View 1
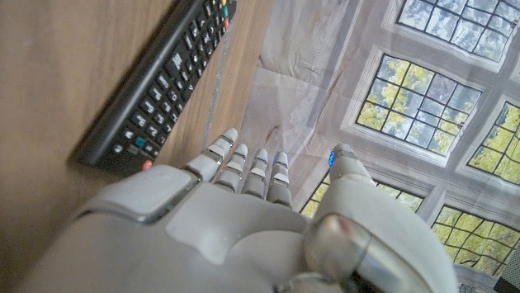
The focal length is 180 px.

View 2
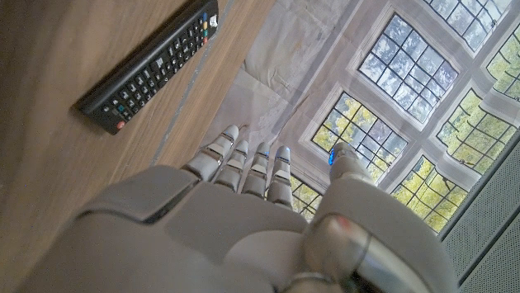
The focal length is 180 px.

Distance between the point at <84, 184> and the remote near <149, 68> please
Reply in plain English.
Going straight from the point at <84, 184> to the remote near <149, 68> covers 13.3 centimeters.
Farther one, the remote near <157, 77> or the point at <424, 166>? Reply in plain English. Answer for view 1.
Between the remote near <157, 77> and the point at <424, 166>, the one lying at greater depth is the point at <424, 166>.
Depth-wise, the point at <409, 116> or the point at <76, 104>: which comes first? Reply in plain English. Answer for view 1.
Checking the point at <409, 116> against the point at <76, 104>, the one with less depth is the point at <76, 104>.
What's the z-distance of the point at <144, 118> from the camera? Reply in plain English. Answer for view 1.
Seen from the camera, the point at <144, 118> lies at a depth of 10.7 centimeters.
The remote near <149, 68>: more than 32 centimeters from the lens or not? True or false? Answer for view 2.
False.
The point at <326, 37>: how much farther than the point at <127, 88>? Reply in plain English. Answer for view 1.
How much farther the point at <326, 37> is than the point at <127, 88> from the camera: 36.0 centimeters.
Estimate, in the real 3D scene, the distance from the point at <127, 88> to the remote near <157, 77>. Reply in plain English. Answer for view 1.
Measured point to point, the point at <127, 88> and the remote near <157, 77> are 1.7 centimeters apart.
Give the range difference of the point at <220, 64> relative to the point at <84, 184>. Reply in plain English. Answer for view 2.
How much farther the point at <220, 64> is than the point at <84, 184> from the camera: 19.1 centimeters.
